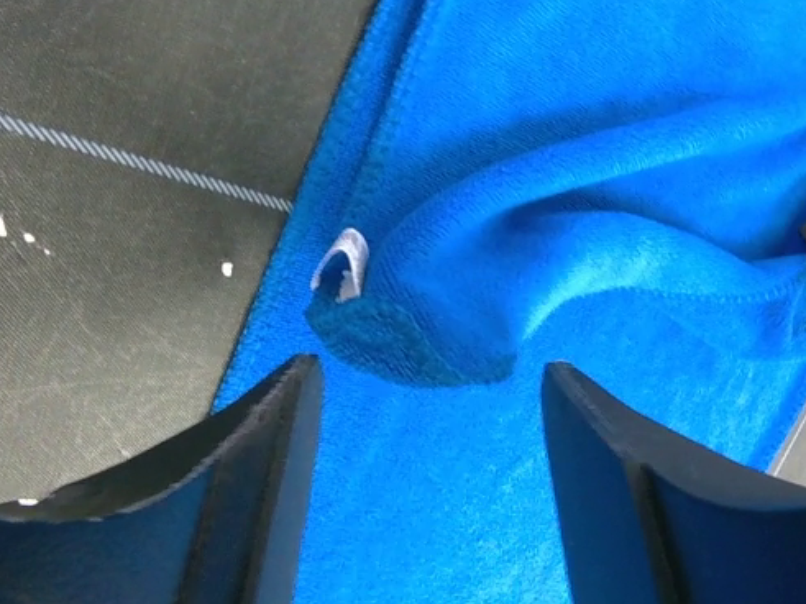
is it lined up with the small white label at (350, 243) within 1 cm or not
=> Nope.
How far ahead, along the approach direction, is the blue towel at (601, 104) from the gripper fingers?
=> About 9.3 cm.
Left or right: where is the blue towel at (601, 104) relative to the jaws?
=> Right.
